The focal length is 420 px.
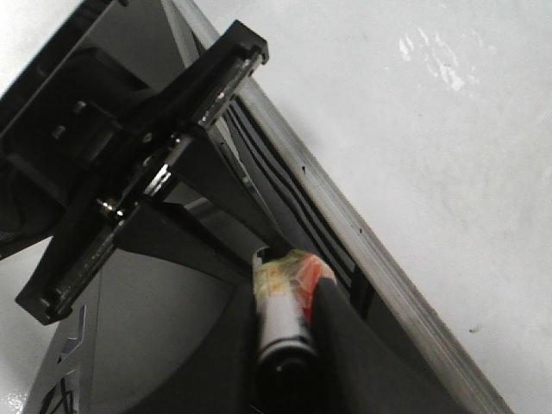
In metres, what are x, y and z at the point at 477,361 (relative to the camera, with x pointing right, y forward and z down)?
(0.094, 0.203, 0.078)

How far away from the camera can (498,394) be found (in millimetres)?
196

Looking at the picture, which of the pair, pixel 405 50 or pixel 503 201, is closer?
pixel 503 201

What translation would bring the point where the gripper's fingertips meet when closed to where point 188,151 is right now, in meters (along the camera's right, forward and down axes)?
(-0.036, 0.049, -0.050)

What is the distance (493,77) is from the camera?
20.2 cm

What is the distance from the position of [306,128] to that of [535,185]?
14.5 cm

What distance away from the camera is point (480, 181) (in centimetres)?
20.5

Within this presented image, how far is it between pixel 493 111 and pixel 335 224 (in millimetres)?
109

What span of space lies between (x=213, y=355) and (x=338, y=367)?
2.3 cm

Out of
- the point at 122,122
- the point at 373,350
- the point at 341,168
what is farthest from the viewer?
the point at 341,168

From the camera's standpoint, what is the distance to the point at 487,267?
0.201 metres

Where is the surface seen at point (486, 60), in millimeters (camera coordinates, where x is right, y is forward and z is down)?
(99, 204, -66)

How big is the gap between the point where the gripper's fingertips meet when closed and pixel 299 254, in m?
0.030

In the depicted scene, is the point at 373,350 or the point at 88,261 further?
the point at 88,261

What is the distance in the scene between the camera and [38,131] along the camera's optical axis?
0.159 meters

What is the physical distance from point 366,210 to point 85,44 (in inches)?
6.61

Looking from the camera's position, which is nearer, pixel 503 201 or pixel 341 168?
pixel 503 201

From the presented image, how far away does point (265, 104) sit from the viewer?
32.1 cm

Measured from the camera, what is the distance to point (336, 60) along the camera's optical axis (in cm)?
27.2

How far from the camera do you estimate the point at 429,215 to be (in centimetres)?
22.3

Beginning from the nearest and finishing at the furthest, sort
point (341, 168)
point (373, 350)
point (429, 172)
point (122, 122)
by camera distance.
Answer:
point (373, 350) → point (122, 122) → point (429, 172) → point (341, 168)

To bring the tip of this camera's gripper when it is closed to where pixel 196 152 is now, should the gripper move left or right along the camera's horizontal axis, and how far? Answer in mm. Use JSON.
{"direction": "left", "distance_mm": 33}

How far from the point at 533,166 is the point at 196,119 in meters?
0.149

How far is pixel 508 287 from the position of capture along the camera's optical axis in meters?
0.195

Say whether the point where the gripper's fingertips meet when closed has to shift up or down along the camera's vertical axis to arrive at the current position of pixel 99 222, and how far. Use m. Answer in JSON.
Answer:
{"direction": "up", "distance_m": 0.022}

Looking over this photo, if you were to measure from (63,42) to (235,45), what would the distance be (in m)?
0.066

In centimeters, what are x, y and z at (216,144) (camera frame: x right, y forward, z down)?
(-2.6, 17.1, -2.2)
